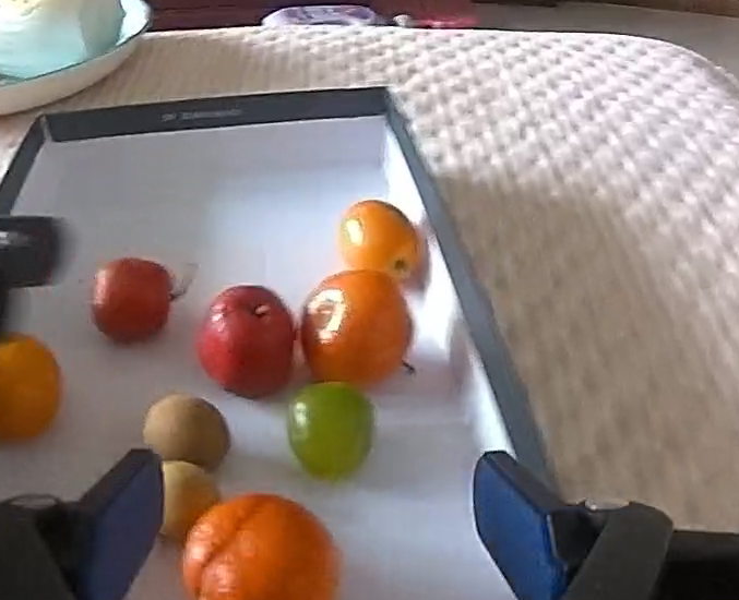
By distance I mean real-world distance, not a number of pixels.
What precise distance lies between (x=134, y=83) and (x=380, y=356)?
316 millimetres

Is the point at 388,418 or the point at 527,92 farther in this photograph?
the point at 527,92

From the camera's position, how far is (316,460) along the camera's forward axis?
0.770ft

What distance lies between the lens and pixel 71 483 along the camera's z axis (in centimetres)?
24.0

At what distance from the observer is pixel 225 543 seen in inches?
7.49

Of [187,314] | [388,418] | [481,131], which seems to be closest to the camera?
[388,418]

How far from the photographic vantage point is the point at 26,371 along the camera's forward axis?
9.58 inches

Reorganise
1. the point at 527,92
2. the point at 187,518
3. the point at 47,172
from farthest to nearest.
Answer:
the point at 527,92, the point at 47,172, the point at 187,518

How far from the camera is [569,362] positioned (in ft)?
0.970

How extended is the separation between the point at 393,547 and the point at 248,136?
22.8 centimetres

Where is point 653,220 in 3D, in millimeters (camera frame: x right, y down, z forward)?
(138, -37, 375)

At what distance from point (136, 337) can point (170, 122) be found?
135 mm

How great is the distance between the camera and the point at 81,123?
0.370 meters

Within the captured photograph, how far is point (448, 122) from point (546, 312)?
6.87 inches

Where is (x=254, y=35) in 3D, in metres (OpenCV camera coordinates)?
(-0.082, -0.194, 0.568)

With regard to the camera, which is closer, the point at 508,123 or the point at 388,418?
the point at 388,418

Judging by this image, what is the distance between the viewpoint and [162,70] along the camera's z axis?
1.659ft

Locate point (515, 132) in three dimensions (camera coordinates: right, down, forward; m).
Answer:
(0.083, -0.094, 0.447)

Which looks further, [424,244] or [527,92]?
[527,92]

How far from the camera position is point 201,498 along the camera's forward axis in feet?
0.716

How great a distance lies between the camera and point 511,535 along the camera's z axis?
0.112m

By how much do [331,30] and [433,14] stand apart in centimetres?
140.2

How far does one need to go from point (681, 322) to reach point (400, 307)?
12.9 centimetres
